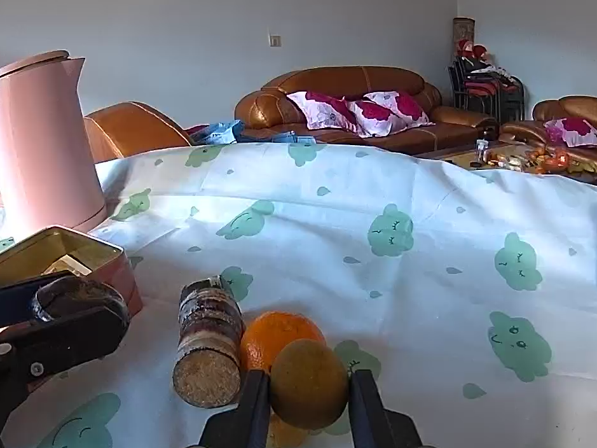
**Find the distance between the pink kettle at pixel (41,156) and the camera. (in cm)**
35.3 cm

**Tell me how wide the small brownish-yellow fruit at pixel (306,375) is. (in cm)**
2.3 cm

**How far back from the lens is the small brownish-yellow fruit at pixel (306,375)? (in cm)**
11.1 cm

